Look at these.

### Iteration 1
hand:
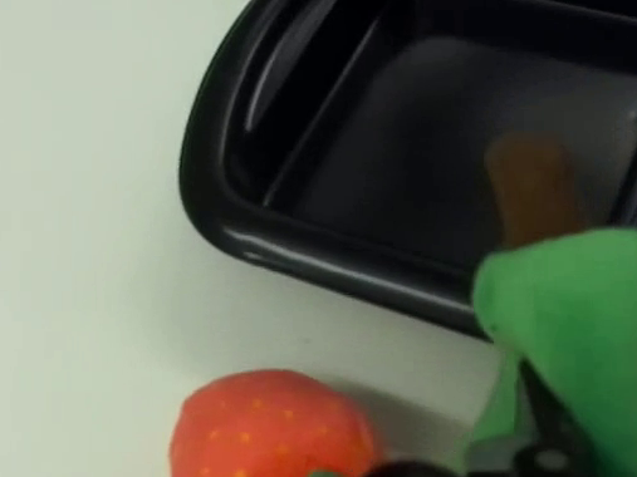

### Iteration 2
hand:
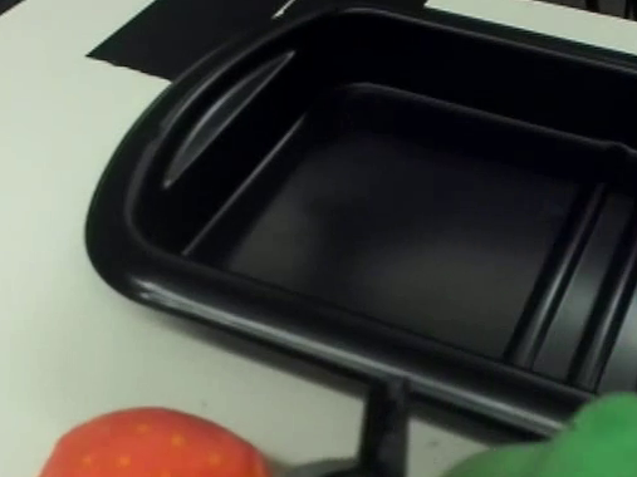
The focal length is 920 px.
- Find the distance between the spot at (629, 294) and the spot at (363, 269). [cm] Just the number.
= 7.6
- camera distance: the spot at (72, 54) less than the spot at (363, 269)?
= No
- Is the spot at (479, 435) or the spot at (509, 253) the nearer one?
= spot at (479, 435)
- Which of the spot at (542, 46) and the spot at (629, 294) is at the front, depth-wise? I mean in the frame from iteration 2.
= spot at (629, 294)
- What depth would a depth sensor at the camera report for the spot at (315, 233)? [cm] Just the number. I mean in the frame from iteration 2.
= 27.7
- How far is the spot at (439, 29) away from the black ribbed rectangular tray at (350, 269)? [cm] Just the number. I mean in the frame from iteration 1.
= 11.8
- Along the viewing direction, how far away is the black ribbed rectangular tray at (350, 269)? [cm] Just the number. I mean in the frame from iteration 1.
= 22.3
